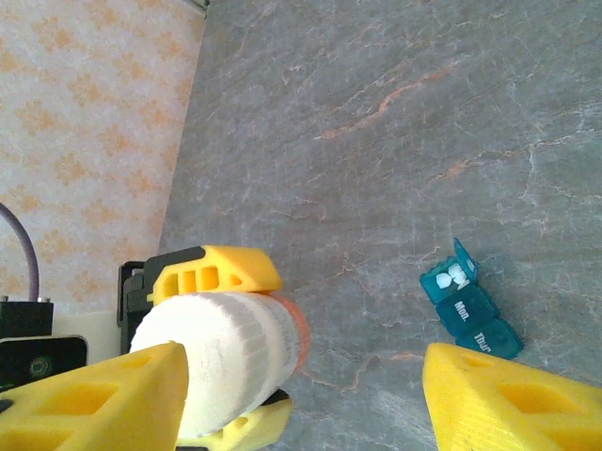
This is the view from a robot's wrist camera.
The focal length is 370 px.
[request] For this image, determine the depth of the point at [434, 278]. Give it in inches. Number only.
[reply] 12.4
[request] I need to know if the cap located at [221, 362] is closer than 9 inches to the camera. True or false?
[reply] True
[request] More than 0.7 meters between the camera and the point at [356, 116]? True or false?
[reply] False
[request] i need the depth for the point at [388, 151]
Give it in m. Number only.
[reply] 0.384
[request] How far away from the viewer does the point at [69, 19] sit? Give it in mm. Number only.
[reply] 620
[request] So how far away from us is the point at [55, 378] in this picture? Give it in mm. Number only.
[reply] 71
